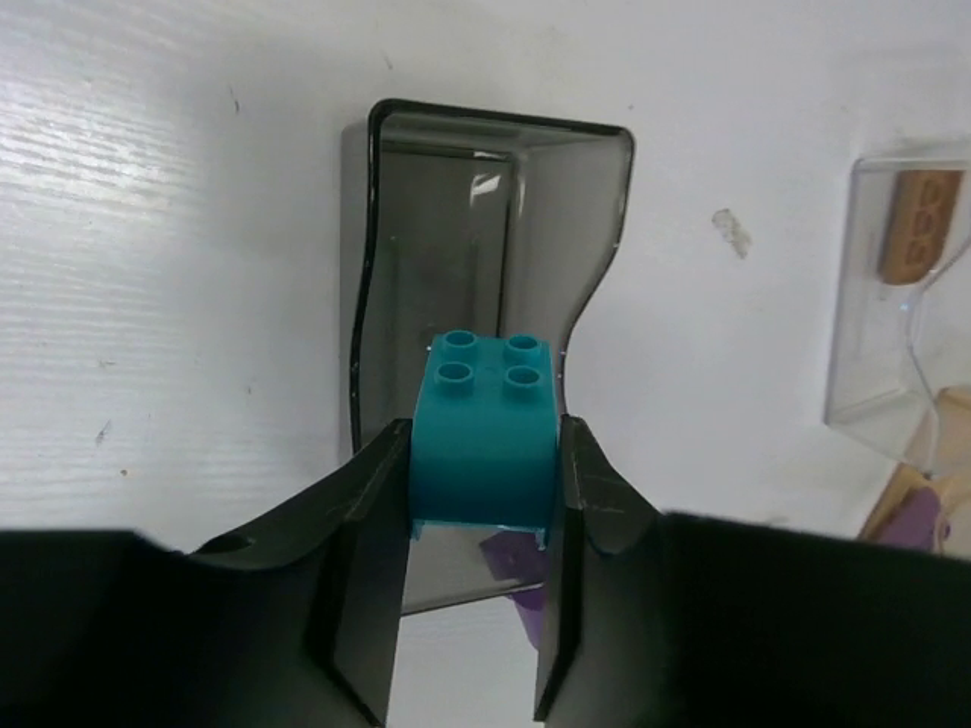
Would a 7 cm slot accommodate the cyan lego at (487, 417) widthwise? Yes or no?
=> yes
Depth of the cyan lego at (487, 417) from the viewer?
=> 13.5 cm
